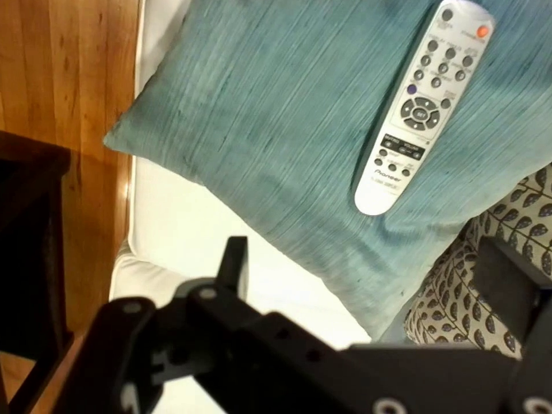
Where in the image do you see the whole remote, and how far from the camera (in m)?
[421,109], 0.306 m

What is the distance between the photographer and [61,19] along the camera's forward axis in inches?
37.46

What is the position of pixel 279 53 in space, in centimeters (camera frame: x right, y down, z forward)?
(0.3, -11.5, 31.6)

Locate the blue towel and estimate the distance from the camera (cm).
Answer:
[278, 104], 33.2 cm

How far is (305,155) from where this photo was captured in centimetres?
34.3

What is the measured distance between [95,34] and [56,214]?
50.0 centimetres

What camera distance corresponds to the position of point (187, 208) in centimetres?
58.4

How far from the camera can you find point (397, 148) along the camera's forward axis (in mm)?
318

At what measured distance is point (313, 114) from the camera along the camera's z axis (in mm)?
328

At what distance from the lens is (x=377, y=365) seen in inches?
3.48

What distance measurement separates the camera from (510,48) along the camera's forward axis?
304 millimetres

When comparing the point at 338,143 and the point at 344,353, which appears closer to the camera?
the point at 344,353

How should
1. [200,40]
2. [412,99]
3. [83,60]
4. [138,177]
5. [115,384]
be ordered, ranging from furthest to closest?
[83,60] > [138,177] > [200,40] > [412,99] > [115,384]

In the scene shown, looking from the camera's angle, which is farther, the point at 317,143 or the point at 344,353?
the point at 317,143

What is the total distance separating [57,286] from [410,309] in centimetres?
111.2

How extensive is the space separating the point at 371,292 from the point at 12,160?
98.1 cm

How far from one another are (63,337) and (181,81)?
135.5cm

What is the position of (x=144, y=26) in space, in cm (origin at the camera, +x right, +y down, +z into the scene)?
(-14.3, -19.6, 46.0)

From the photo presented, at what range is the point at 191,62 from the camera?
1.122ft
